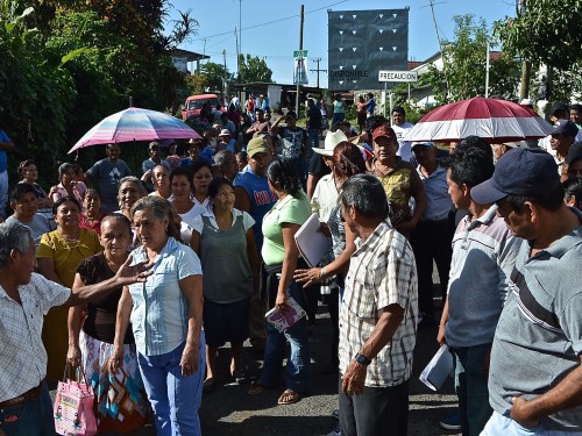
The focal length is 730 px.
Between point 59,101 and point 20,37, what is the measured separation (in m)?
1.37

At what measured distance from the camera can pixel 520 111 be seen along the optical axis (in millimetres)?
7024

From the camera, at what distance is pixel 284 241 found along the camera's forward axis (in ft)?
17.8

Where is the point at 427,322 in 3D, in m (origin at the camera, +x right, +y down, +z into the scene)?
(1.35, 1.03, 7.22)

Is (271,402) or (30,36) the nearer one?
(271,402)

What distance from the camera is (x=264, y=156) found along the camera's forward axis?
712 cm

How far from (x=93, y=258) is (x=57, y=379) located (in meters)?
1.39

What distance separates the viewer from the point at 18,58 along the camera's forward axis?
39.5ft

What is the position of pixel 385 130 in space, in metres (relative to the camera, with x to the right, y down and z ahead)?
(0.82, -0.75, 6.32)

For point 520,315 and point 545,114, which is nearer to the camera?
point 520,315

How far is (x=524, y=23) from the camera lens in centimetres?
1201

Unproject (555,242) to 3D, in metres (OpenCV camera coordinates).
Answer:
(0.93, 0.09, 2.58)

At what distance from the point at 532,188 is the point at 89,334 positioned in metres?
3.30

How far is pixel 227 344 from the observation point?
723 cm

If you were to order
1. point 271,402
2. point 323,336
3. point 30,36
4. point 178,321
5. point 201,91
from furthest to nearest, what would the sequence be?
1. point 201,91
2. point 30,36
3. point 323,336
4. point 271,402
5. point 178,321

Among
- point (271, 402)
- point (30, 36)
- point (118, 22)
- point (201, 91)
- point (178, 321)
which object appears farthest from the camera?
point (201, 91)

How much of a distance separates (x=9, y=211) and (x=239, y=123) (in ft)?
41.4

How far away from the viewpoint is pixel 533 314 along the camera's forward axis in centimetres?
262

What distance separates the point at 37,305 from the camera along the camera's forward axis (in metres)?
3.90

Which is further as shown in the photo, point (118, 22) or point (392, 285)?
point (118, 22)

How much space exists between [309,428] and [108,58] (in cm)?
1359

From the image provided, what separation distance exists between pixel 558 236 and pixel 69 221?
3.93 m

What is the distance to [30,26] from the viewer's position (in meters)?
16.8
